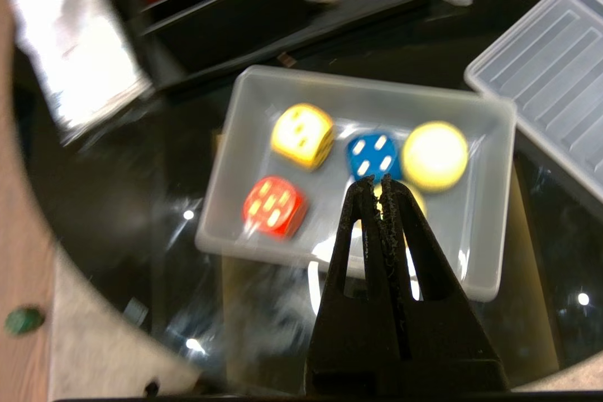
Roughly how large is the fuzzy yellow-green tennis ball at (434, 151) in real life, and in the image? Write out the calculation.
Actual span ≈ 6.7 cm
Edge pixels: (434, 121), (434, 191)
Span in pixels = 191 - 121 = 70 px
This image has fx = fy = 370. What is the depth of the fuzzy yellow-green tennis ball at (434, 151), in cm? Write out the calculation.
Depth = focal length * actual span / span in pixels = 370 * 6.7 / 70 = 35.4 cm
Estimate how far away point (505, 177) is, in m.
0.315
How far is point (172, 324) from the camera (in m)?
0.388
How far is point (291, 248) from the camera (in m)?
0.384
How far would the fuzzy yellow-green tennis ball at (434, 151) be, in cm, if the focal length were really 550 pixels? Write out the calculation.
Depth = focal length * actual span / span in pixels = 550 * 6.7 / 70 = 52.6 cm
